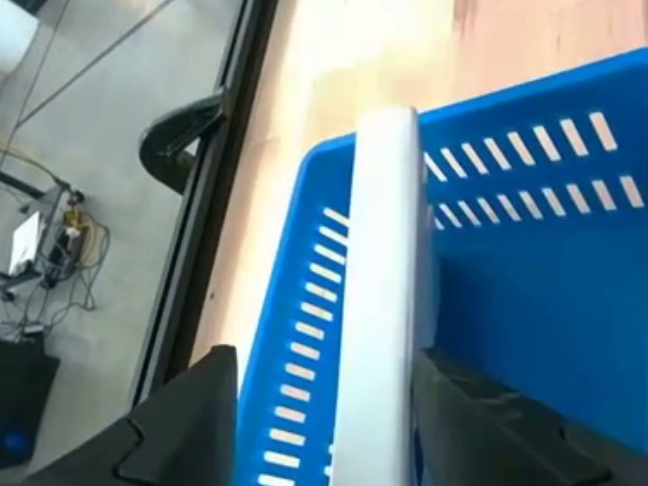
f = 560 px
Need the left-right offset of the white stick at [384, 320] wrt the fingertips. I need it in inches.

0.5 in to the right

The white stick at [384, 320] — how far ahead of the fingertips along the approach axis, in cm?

0.9 cm

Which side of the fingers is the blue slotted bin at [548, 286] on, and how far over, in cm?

7.5 cm to the right

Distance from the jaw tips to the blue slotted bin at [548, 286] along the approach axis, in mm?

67 mm

